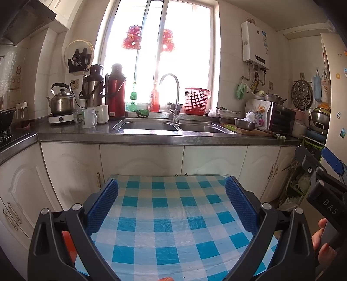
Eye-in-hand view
Prompt: If I'm looking through this camera, how far away is the spot at pixel [101, 178]? Tell me briefly.
Response: Looks like 603 mm.

Prompt: Depth of the spot at pixel [250, 89] from the viewer? Tell me briefly.
Response: 1033 mm.

Prompt: I want to know how far the small table seen at [169, 227] is from the spot at pixel [159, 117]. Tell me briefly.
Response: They're about 875 mm apart.

Prompt: Now determine: the small table seen at [169, 227] or the spot at pixel [230, 207], which is farther from the camera? Tell me briefly.
Response: It would be the spot at pixel [230, 207].

Prompt: Between the spot at pixel [230, 207] and the spot at pixel [101, 178], how far is it? Tell me briefly.
Response: 618 mm or so.

Prompt: In this image, which is closer: the spot at pixel [147, 154] or the spot at pixel [224, 93]? Tell me briefly.
Response: The spot at pixel [147, 154] is the nearer one.

Prompt: Please give distance of the spot at pixel [250, 89] from the spot at pixel [147, 154]. Tell me briefly.
Response: The distance is about 1106 mm.

